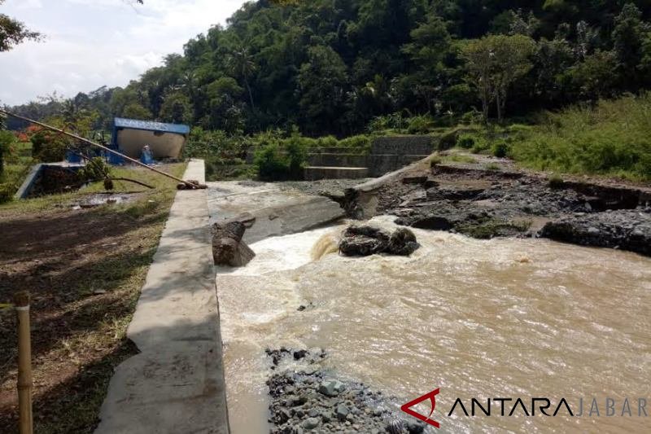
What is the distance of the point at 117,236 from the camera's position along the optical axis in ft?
21.1

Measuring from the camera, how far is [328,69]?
45500 mm

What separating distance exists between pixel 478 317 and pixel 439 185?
826cm

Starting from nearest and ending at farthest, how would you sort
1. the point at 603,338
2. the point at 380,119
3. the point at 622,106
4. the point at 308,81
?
the point at 603,338 < the point at 622,106 < the point at 380,119 < the point at 308,81

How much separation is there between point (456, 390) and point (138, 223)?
551cm

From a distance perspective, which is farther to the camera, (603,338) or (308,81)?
(308,81)

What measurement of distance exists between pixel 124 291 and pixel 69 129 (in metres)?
16.0

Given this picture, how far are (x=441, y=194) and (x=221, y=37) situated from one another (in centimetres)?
7517

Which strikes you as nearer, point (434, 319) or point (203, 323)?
point (203, 323)

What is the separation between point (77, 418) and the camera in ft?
7.13

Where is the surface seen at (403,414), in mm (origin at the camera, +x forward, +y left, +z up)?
(3676, -640, -1627)

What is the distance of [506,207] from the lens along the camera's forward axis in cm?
1098

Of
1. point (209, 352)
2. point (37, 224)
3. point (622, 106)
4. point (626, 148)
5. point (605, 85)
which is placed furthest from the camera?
point (605, 85)

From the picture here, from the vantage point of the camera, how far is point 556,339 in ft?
16.6

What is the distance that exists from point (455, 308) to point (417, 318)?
663 millimetres

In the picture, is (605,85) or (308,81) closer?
(605,85)

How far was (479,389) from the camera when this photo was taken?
4.10m

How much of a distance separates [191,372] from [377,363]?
249 cm

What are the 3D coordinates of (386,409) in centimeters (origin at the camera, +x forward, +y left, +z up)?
(369, -51, -159)

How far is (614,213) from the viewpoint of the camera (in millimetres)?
9273

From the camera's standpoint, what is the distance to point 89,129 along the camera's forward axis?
1845 centimetres

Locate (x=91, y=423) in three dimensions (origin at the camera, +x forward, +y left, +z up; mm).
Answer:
(2131, 1116, -986)

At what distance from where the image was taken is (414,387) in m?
4.16
